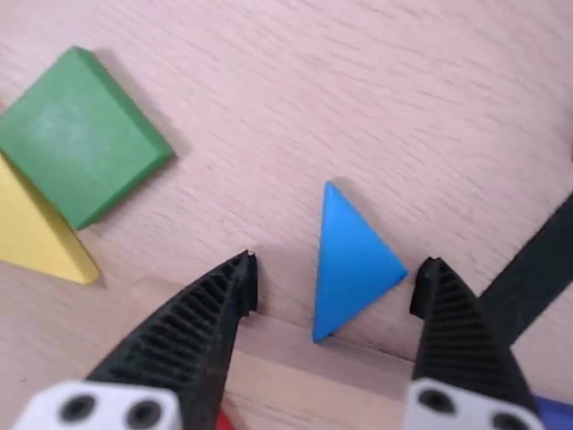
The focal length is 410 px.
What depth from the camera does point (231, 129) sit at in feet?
0.38

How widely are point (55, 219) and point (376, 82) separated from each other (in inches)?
3.92

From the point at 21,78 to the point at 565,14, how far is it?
0.483 ft

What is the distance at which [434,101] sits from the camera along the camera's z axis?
110 mm

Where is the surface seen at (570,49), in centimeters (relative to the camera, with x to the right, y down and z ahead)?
(7.4, -4.1, 10.4)

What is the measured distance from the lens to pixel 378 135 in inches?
4.44

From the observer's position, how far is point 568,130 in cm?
10.9

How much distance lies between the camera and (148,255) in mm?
126

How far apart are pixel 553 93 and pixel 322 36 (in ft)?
0.21

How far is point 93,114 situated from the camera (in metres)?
0.11

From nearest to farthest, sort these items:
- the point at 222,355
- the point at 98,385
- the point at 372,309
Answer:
the point at 98,385 < the point at 222,355 < the point at 372,309

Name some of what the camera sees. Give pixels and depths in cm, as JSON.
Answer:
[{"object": "yellow triangle", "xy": [36, 237], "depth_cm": 11.8}, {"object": "light blue triangle", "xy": [354, 261], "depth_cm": 11.6}, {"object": "green square", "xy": [81, 134], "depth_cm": 11.0}]

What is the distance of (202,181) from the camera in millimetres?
119

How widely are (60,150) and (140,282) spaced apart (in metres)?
0.04

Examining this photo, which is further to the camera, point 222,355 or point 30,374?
point 30,374

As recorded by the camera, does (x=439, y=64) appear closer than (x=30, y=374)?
Yes

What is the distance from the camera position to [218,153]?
4.59 inches

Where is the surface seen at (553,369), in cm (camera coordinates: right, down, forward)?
(8.5, 5.0, 12.7)
